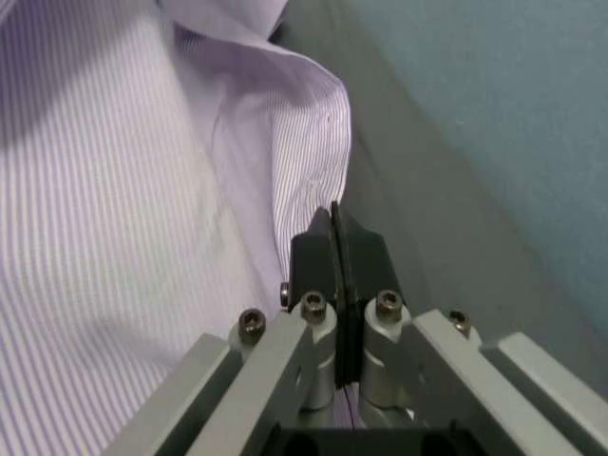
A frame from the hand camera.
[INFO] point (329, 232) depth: 12.6 cm.
